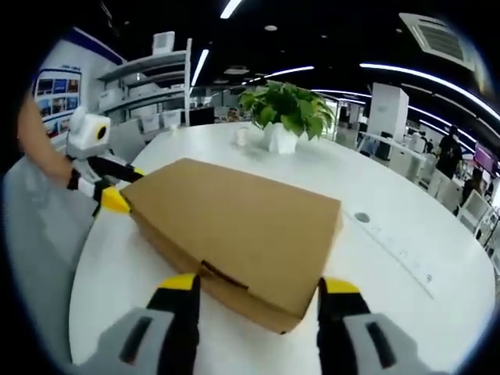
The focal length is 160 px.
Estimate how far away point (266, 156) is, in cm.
60.8
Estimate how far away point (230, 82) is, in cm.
521.9
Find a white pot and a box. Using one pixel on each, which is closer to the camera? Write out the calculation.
White pot: pixel (280, 141), depth ≈ 62.0 cm
Box: pixel (255, 234), depth ≈ 13.4 cm
Compare the depths: 13.4 < 62.0
Answer: box
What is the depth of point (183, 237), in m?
0.130
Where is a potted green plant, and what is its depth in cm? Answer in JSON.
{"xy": [287, 111], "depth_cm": 52.0}
